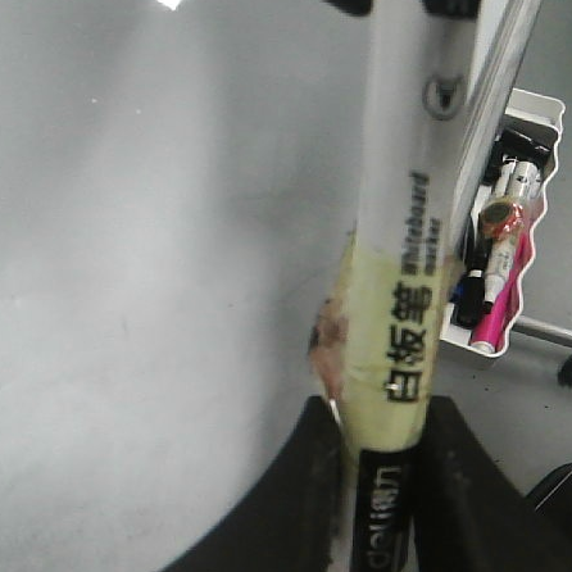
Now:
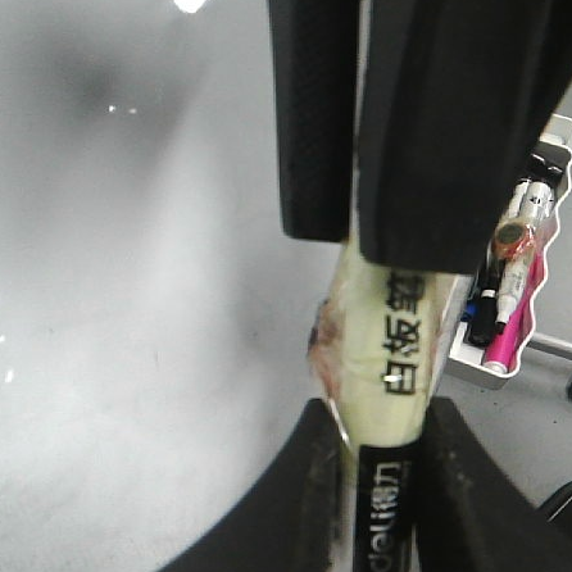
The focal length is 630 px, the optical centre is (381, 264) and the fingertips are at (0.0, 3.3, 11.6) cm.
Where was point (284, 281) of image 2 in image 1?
[264, 251]
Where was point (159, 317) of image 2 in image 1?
[128, 285]
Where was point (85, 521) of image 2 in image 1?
[51, 493]
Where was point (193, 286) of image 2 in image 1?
[163, 253]
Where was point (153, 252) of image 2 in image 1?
[121, 217]
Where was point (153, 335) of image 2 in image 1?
[121, 303]
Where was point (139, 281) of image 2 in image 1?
[105, 247]
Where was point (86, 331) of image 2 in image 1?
[50, 298]
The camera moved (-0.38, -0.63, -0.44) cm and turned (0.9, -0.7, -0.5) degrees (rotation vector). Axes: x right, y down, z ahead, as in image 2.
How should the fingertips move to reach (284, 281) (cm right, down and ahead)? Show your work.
Match in image 1: (264, 251)
Lens distortion: small
With the camera's turn undone = (264, 251) rotated by (-0.9, 0.7, 0.5) degrees = (272, 260)
Parallax in y = 260 - 281 = -21 px
Pixels from centre = 260 - 264 = -4 px
Depth = (focal length × move down - pixels from centre × move ahead) / parallax = (630 × (-0.63) - (-4) × (-0.44)) / (-21) = (-396.9 - 1.76) / (-21) = -398.66 / (-21) = 19.0 cm
Right of the camera = (x - centre x) × depth / focal length = (284 - 381) × 19.0 / 630 = -2.9 cm
Down from the camera = (y - centre y) × depth / focal length = (281 - 264) × 19.0 / 630 = 0.5 cm
From the fingertips = (right, down, depth) - fingertips = (-2.9, 0.5, 19.0) - (0.0, 3.3, 11.6) = (-2.9, -2.8, 7.4) cm
Between the fingers? no
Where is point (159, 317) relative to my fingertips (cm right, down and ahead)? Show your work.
Match in image 1: (128, 285)
Lens distortion: small
With the camera's turn undone = (128, 285) rotated by (-0.9, 0.7, 0.5) degrees = (137, 293)
Parallax in y = 293 - 317 = -24 px
Pixels from centre = 293 - 264 = 29 px
Depth = (focal length × move down - pixels from centre × move ahead) / parallax = (630 × (-0.63) - 29 × (-0.44)) / (-24) = (-396.9 - (-12.76)) / (-24) = -384.14 / (-24) = 16.0 cm
Right of the camera = (x - centre x) × depth / focal length = (159 - 381) × 16.0 / 630 = -5.6 cm
Down from the camera = (y - centre y) × depth / focal length = (317 - 264) × 16.0 / 630 = 1.3 cm
From the fingertips = (right, down, depth) - fingertips = (-5.6, 1.3, 16.0) - (0.0, 3.3, 11.6) = (-5.6, -2.0, 4.4) cm
Between the fingers? no
